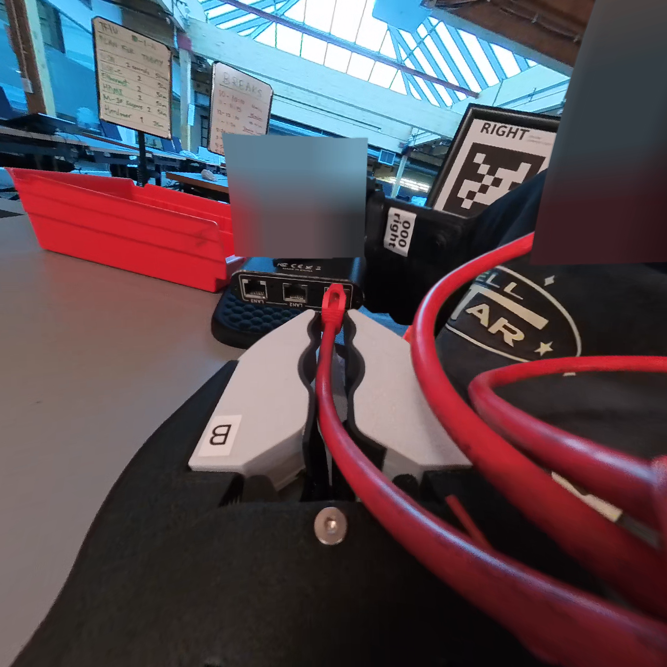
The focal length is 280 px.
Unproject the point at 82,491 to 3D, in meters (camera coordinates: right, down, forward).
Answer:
(-0.135, 0.085, 0.150)

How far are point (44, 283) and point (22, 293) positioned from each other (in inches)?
1.27

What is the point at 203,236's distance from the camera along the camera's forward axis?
368 mm

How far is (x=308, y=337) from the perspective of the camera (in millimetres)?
106

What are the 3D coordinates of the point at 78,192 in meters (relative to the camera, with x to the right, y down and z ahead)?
(-0.326, -0.180, 0.358)

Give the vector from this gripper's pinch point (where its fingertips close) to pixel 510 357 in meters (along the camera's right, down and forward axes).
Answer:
(0.129, 0.028, 0.060)

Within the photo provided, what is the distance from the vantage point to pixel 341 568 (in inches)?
1.74

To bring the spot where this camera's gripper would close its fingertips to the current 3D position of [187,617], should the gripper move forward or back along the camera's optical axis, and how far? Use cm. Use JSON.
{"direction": "back", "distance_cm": 10.4}

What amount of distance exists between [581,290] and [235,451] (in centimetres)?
23.5

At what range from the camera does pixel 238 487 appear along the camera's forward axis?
61 millimetres

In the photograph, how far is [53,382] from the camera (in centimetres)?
20.8

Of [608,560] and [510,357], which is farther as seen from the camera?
[510,357]

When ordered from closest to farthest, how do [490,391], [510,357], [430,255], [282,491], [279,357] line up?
[490,391] < [279,357] < [282,491] < [510,357] < [430,255]

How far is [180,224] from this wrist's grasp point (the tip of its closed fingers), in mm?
323

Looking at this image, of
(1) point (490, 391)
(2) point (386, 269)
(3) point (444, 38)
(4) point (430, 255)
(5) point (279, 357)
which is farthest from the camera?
(3) point (444, 38)

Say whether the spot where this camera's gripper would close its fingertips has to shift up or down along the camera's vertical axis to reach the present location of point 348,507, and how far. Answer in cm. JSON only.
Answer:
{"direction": "down", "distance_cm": 4.3}

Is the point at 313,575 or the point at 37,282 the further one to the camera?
the point at 37,282

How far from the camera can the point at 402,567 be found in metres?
0.045

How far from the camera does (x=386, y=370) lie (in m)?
0.089

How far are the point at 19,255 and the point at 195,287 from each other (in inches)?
9.02

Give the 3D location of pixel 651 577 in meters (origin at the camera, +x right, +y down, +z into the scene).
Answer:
(0.040, 0.031, 0.035)

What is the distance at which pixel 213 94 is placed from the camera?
116.8 cm

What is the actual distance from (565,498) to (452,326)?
0.774 ft

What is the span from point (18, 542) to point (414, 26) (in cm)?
466.6

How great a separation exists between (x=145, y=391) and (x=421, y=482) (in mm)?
232

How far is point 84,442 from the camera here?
6.85 inches

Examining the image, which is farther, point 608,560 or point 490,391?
point 490,391
